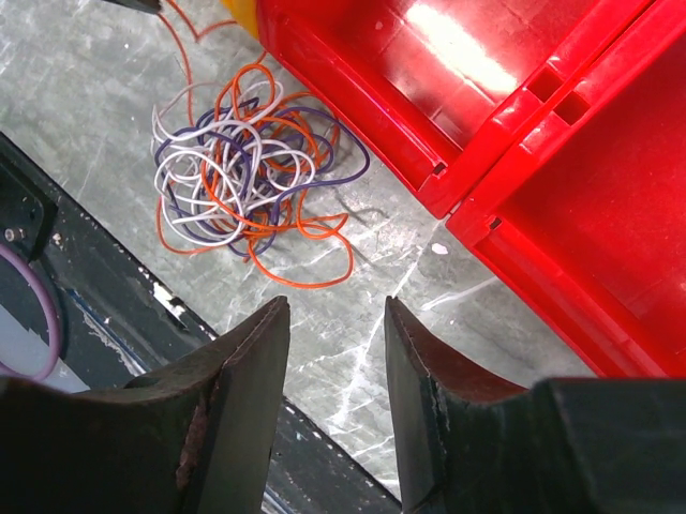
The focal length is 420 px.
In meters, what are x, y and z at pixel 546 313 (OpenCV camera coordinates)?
(0.077, 0.023, 0.166)

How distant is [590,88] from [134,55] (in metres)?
0.267

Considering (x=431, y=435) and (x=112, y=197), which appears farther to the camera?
(x=112, y=197)

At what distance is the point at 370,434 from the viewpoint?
24.4 cm

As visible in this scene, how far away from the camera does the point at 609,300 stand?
0.517 ft

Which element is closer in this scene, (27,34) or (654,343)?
(654,343)

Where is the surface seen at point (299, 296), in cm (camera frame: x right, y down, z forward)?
(-3.1, 2.4, 24.7)

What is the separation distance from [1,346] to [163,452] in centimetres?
41.9

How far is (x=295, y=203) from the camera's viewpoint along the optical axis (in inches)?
9.35

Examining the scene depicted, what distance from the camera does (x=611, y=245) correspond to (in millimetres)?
183

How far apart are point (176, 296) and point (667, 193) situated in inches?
10.94

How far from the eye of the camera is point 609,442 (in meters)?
0.031

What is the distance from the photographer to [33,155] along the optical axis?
0.315m

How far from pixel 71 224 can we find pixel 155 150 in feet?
0.330

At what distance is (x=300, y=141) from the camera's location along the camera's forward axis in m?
0.227

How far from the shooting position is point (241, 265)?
0.259m

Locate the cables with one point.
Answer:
[241, 171]

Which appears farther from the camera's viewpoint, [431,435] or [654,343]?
[654,343]
